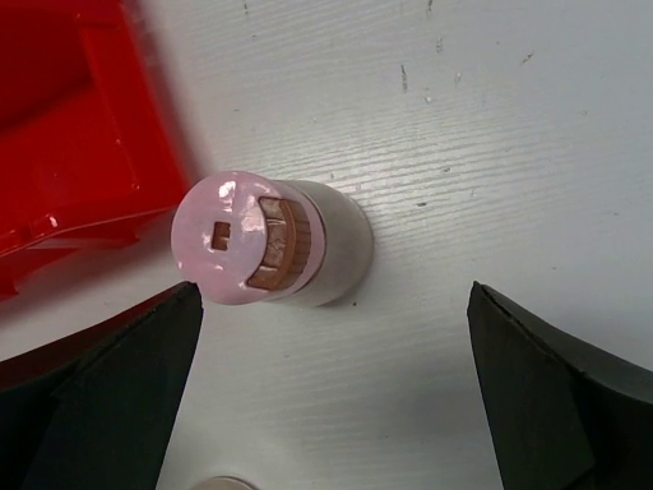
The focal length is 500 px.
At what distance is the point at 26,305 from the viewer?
0.320 metres

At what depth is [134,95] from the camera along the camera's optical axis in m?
0.264

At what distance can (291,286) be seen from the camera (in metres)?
0.178

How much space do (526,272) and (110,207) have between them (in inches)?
8.00

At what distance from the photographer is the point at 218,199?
172 millimetres

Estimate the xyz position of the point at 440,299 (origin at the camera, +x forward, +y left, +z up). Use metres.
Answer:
(0.257, -0.059, -0.028)

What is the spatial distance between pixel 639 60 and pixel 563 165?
6.3 centimetres

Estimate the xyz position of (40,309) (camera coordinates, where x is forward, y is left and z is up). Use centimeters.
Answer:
(31.7, 17.7, -4.0)

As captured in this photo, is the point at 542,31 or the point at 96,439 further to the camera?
the point at 542,31

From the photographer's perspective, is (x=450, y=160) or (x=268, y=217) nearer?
(x=268, y=217)

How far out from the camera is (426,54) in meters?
0.261

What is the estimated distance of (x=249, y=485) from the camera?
281 millimetres

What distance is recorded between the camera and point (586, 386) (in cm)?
7.4

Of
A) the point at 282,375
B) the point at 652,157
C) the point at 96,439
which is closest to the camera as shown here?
the point at 96,439

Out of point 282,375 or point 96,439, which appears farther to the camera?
point 282,375

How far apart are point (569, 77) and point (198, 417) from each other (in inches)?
10.70

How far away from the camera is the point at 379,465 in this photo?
0.263 metres

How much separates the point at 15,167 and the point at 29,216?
33 mm

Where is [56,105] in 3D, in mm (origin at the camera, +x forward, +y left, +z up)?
(315, 167, 86)

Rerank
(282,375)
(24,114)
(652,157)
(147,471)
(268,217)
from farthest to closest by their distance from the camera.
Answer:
(24,114) > (282,375) > (652,157) > (268,217) > (147,471)

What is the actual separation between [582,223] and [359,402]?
0.147 meters

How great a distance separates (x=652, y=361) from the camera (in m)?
0.230

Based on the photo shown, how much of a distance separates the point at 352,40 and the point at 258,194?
14.5cm
